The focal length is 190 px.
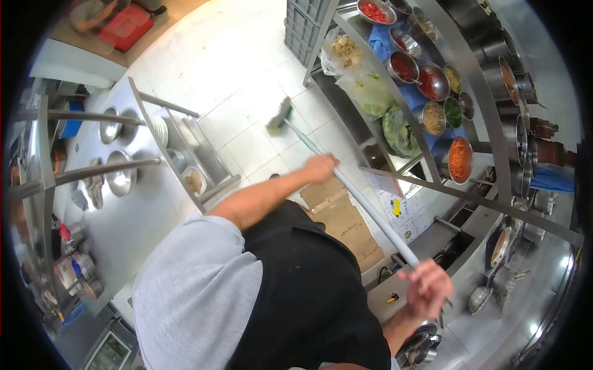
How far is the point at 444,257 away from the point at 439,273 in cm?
171.1

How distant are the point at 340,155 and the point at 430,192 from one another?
1.06 metres

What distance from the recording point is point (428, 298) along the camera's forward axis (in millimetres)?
221

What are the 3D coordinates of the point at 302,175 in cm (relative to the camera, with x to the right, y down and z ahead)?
(0.8, -2.9, 50.8)

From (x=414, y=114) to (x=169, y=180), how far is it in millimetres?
850

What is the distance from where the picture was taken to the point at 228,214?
14.62 inches

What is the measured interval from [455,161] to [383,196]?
105.7 centimetres

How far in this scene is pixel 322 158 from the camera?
57.6 cm

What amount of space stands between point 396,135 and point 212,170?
1126mm

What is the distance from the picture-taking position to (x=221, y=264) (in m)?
0.20

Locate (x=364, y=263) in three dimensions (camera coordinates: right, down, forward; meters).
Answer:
(0.635, 0.751, 1.678)

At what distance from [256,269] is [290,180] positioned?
0.29 meters

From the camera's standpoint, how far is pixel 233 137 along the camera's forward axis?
4.589ft

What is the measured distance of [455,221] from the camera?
53.09 inches

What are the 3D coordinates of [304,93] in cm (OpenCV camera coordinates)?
(3.5, -73.2, 137.6)

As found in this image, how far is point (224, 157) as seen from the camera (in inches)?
55.90

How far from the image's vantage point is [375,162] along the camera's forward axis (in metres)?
1.30

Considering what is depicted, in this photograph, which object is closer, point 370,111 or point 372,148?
point 370,111

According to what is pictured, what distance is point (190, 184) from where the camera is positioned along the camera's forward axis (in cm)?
85.4
